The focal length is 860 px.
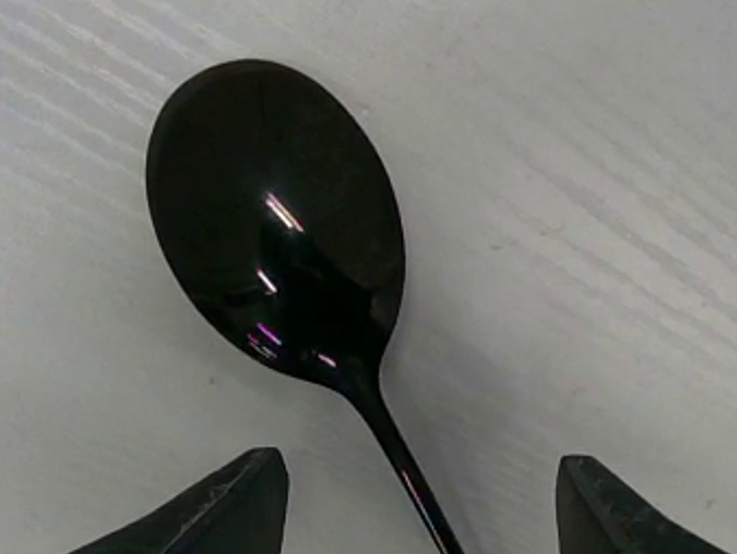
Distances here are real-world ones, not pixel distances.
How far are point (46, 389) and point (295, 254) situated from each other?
0.052 meters

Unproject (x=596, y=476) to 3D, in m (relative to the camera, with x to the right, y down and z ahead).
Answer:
(0.034, 0.030, 0.123)

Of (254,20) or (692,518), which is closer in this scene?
(254,20)

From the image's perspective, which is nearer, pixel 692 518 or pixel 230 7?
pixel 230 7

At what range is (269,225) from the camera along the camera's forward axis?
5.70 inches

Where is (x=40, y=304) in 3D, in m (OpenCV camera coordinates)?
(-0.056, 0.005, 0.152)

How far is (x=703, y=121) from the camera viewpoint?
0.501ft

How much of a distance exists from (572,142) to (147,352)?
8.4 centimetres

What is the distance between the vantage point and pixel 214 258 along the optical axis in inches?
5.76

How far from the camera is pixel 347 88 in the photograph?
0.484ft

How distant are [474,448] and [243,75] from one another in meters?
0.080

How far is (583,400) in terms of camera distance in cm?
16.3

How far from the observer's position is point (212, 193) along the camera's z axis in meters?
0.144

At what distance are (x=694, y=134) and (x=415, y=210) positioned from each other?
0.053m

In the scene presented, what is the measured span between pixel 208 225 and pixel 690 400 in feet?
0.323

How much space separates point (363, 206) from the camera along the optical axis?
148 mm

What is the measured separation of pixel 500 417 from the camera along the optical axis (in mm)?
163

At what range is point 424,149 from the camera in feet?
0.494

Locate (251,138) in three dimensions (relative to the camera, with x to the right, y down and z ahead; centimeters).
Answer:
(-1.8, -2.2, 14.3)

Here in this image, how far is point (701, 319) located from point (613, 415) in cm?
2.5
